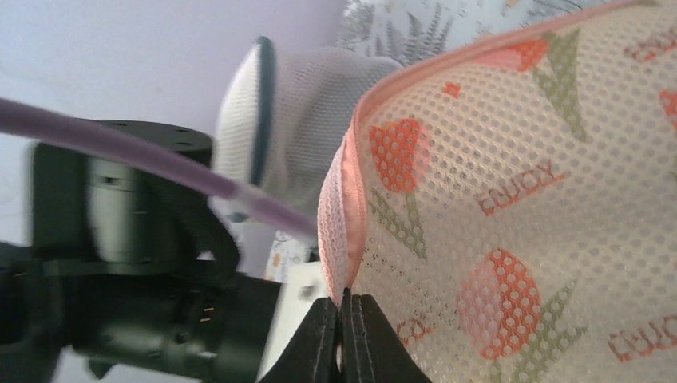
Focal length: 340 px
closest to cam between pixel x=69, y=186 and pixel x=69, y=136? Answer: pixel x=69, y=136
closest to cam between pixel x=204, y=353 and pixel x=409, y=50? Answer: pixel x=204, y=353
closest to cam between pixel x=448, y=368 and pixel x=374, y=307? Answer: pixel x=374, y=307
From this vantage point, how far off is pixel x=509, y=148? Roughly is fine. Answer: 13cm
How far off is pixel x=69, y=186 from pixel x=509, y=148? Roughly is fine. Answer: 17cm
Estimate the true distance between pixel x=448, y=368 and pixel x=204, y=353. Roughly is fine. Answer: 11cm
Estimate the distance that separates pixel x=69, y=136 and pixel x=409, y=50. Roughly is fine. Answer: 31cm
